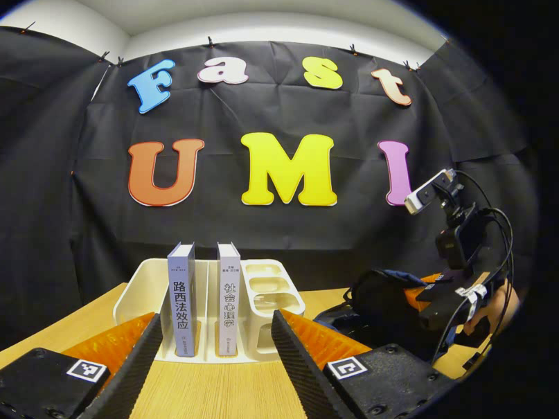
> Of the two, the point at [267, 190] and the point at [364, 358], which one is farther back?
The point at [267, 190].
> Check whether the point at [129, 350] lies at a greater depth than the point at [302, 188]. Yes or no?
No.
> The point at [138, 264] — depth? Answer in mm.
630 millimetres.
> What distance separates the point at [194, 59] from the camera? Answer in mm.
768 millimetres.
> What is the distance between the camera and the point at [246, 278]? Answer in mm.
419 millimetres.
> Between the point at [138, 264] and the point at [302, 188], how far is it? Answer in mm.
655 millimetres.
